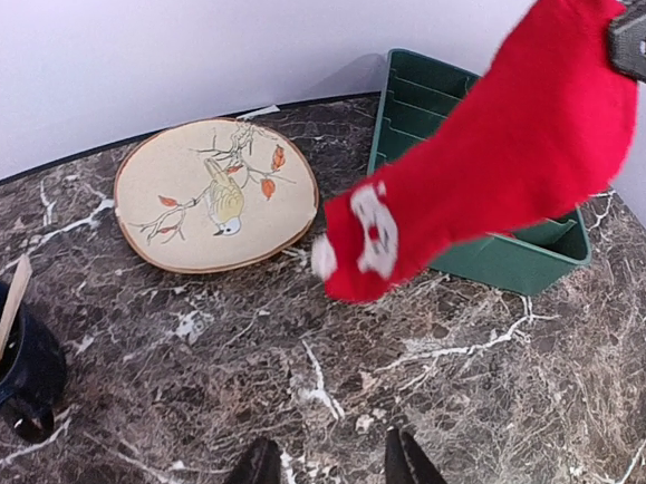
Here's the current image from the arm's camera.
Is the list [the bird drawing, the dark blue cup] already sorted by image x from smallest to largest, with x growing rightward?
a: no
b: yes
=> a
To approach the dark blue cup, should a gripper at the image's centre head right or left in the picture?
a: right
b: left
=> b
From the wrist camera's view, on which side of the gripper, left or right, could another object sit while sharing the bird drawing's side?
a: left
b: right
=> a
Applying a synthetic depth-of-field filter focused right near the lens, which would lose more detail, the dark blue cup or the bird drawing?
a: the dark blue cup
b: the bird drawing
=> b
